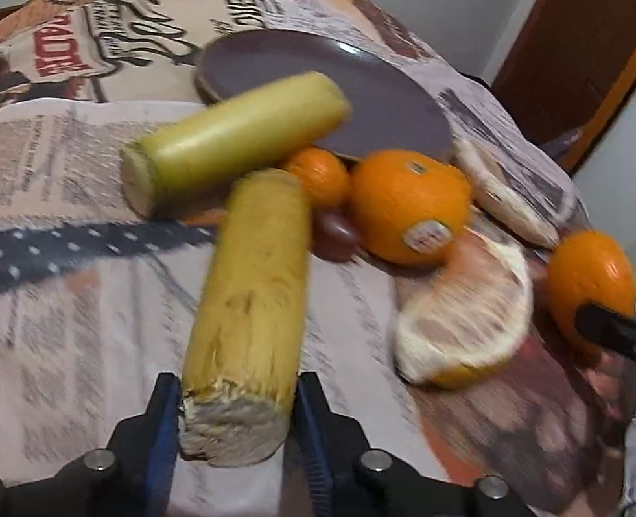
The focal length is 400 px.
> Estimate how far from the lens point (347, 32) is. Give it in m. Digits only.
0.435
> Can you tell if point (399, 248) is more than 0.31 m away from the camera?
No
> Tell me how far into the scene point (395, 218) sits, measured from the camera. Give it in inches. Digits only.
6.8
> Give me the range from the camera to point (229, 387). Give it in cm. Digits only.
9.7
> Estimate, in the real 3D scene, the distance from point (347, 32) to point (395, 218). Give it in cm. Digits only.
36.8
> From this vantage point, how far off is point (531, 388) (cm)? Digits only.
16.5
